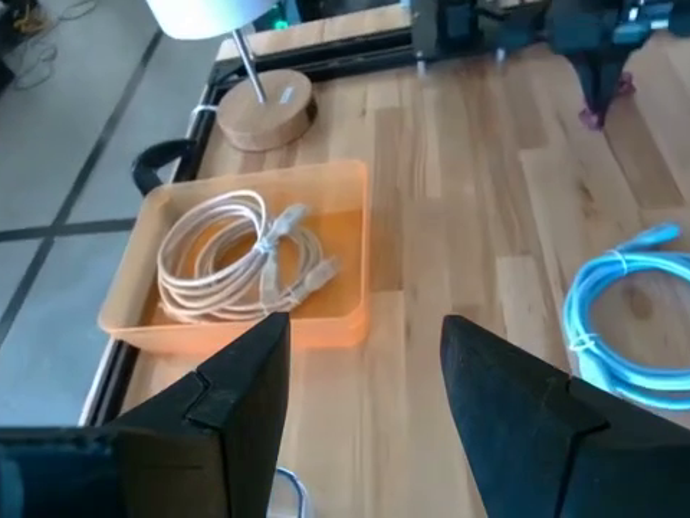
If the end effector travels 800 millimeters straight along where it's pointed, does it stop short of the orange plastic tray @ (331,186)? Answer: no
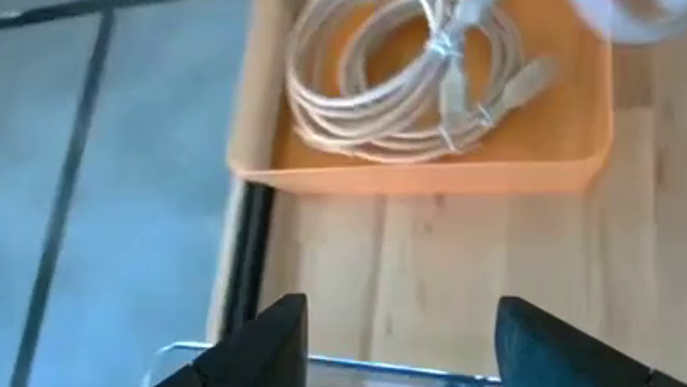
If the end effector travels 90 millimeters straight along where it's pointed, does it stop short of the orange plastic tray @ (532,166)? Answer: yes
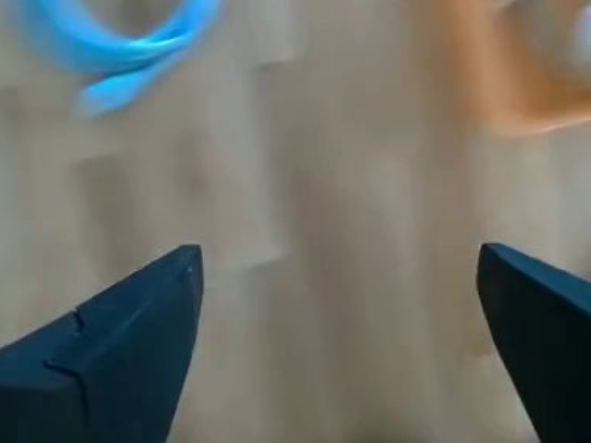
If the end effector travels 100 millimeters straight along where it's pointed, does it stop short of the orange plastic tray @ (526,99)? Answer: yes
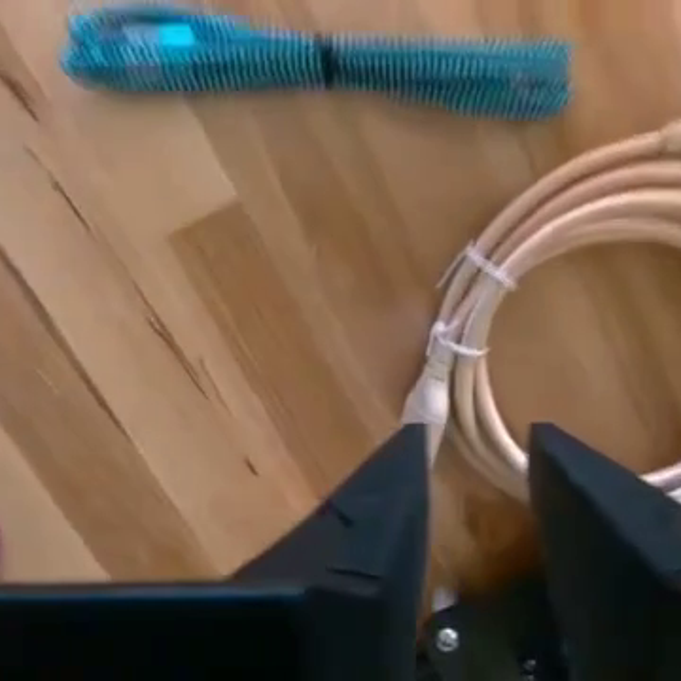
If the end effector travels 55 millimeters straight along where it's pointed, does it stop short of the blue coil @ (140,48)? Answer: yes
